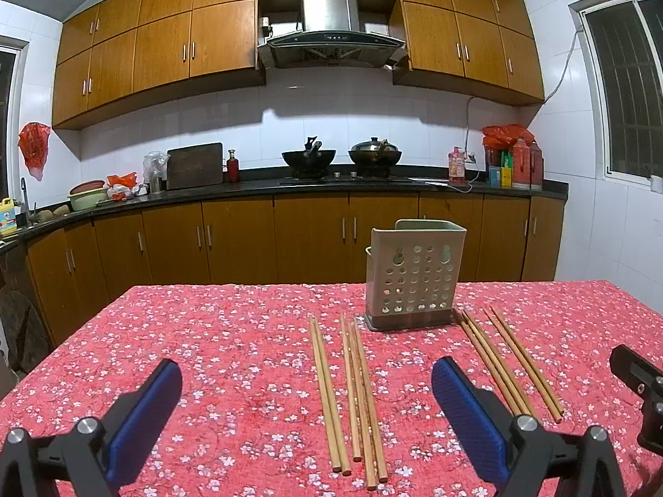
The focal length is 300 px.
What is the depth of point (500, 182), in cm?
178.6
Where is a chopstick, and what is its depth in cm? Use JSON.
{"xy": [362, 359], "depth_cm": 34.5}
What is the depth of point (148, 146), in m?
1.887
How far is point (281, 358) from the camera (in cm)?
36.2
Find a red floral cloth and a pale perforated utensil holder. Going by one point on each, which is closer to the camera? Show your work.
Red floral cloth: at (237, 496), depth: about 18.2 cm
Pale perforated utensil holder: at (414, 260), depth: about 38.1 cm
Compare the depths: 18.2 < 38.1
Closer to the camera: red floral cloth
